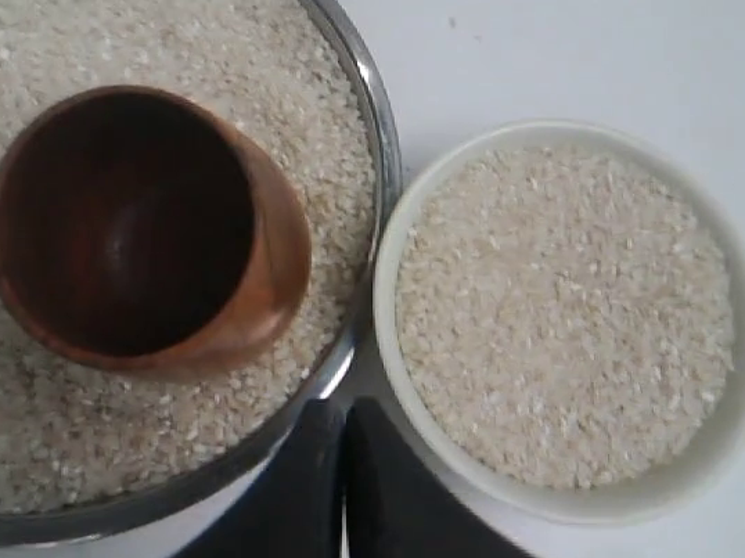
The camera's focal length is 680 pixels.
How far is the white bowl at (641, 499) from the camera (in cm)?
21.0
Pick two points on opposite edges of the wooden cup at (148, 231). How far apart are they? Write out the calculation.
Real size ≈ 7.2 cm
Edges: (127, 372), (170, 94)
Size in pixels = √((170 - 127)² + (372 - 94)²) = 281 px
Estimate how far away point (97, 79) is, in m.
0.230
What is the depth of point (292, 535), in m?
0.075
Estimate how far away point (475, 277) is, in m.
0.220
